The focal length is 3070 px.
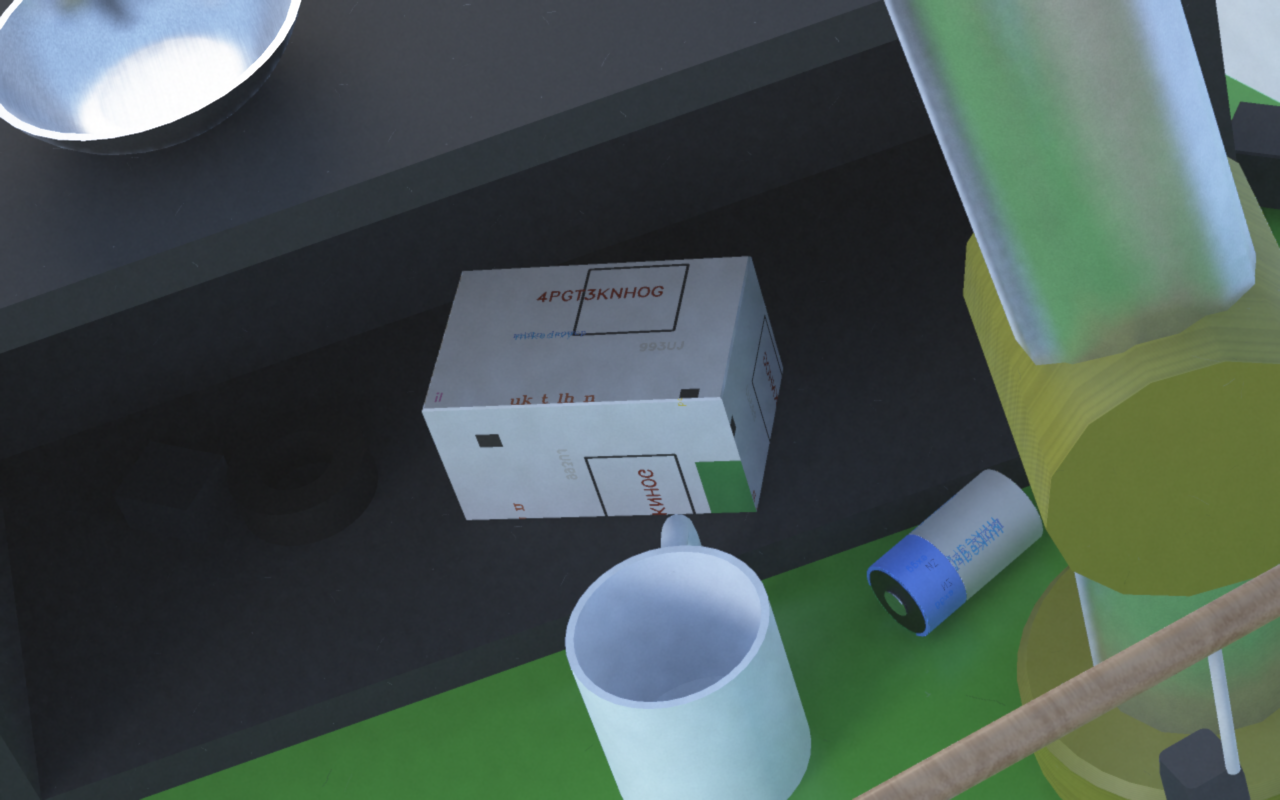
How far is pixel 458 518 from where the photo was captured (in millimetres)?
1225

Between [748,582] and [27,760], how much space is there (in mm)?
293

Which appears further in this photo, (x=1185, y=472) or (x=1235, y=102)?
(x=1235, y=102)

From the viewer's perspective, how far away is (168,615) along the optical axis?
1.225 meters

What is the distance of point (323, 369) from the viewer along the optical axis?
1304 mm

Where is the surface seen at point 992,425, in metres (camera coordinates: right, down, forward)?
(0.137, 0.010, 1.192)

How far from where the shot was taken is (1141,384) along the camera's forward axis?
0.902 m

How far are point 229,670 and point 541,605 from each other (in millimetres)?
126

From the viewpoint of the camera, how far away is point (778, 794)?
110.8cm

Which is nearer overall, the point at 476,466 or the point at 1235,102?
the point at 476,466

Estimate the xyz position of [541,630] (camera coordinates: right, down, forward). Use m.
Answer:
(-0.038, 0.088, 1.178)

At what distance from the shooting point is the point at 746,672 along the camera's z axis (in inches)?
41.84

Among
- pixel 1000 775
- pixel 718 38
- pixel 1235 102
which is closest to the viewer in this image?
pixel 718 38

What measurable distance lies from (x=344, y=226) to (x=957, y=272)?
1.066 feet

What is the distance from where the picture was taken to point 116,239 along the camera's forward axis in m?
1.023

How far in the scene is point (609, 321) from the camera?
3.894 feet

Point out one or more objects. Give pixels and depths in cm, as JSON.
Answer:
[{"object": "bowl", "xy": [135, 68], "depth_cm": 108.0}, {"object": "box", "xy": [606, 390], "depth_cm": 116.1}]

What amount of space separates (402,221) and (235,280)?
74 millimetres
